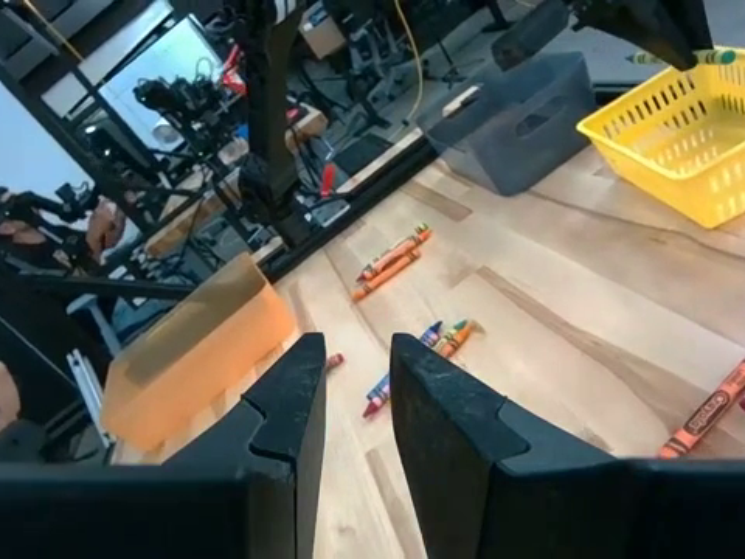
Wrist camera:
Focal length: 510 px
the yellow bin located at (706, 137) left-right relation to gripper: Right.
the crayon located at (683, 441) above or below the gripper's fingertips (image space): Below.
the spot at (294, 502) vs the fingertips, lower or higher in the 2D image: Lower.
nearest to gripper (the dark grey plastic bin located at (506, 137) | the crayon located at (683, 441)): The crayon.
